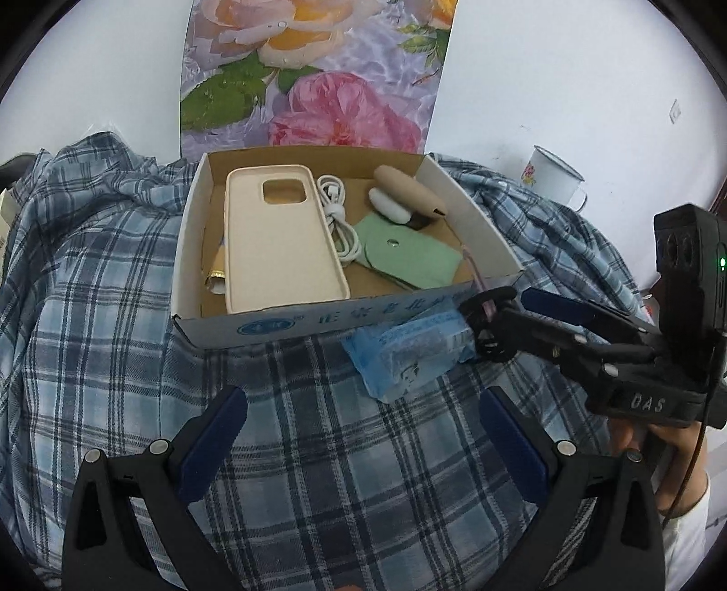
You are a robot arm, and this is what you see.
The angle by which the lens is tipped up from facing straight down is 40°.
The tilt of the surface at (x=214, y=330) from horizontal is 87°.
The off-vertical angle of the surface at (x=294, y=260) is 85°.
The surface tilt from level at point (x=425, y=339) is 11°.
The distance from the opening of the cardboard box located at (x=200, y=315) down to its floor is 38 millimeters.
